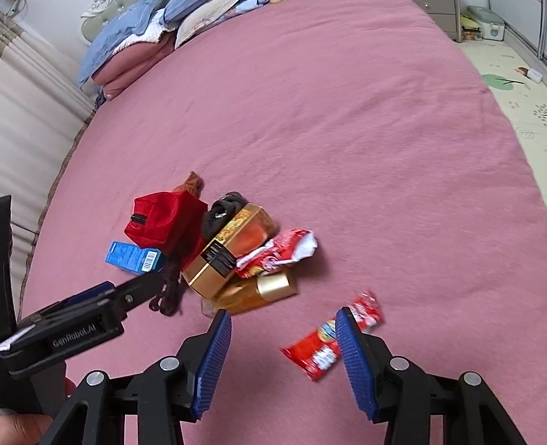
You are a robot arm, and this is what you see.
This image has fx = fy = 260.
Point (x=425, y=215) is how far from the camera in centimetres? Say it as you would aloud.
twenty-six centimetres

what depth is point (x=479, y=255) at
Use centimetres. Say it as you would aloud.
twenty-one centimetres

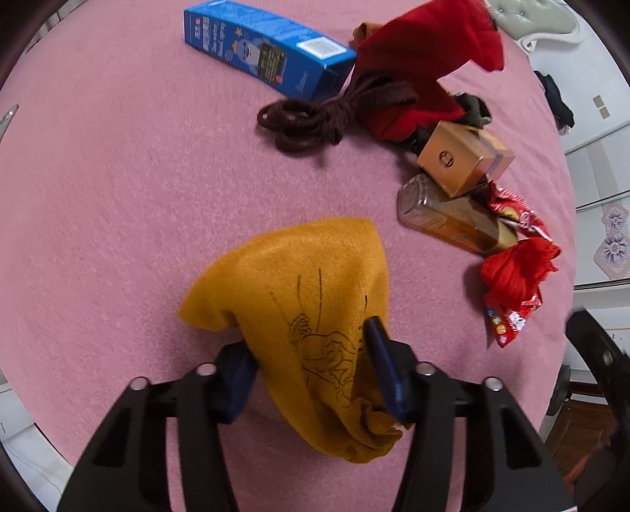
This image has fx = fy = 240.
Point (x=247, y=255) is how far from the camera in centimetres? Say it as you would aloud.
nine centimetres

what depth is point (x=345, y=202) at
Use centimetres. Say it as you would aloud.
fifteen centimetres

